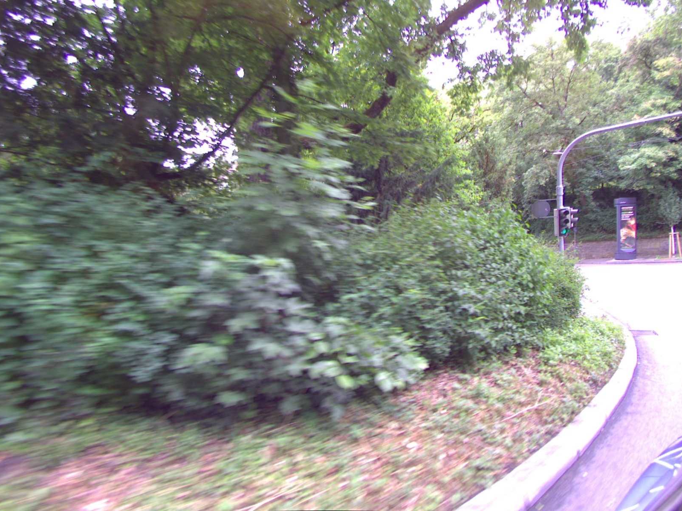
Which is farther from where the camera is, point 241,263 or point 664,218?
point 664,218

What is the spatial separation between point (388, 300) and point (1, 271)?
3.17 meters

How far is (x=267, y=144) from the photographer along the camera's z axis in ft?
10.8

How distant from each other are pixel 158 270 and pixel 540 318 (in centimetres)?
621

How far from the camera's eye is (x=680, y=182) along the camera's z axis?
121ft

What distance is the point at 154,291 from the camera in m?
2.71

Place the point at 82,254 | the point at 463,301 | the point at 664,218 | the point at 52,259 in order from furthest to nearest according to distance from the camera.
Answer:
the point at 664,218, the point at 463,301, the point at 82,254, the point at 52,259

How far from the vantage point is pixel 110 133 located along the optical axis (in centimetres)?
483

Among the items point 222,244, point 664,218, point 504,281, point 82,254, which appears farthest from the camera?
point 664,218

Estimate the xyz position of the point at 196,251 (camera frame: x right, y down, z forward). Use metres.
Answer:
(-1.09, -0.03, 3.15)

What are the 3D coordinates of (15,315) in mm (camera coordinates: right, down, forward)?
(-2027, 358, 2579)

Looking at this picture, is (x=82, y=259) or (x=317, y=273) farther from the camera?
(x=317, y=273)

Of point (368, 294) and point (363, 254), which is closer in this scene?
point (368, 294)

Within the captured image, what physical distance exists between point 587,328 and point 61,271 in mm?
7609

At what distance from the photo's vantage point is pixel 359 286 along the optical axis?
3.77 meters

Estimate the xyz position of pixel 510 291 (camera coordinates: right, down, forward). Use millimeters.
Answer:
(2349, 487, 5971)

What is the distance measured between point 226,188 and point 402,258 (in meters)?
6.11

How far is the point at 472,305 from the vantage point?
4718 millimetres

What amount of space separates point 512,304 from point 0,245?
496 cm

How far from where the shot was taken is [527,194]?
39.5 metres

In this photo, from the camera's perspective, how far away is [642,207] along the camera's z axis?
37.8 m

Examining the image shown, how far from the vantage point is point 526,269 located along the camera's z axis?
603cm

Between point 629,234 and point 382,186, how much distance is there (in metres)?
31.3
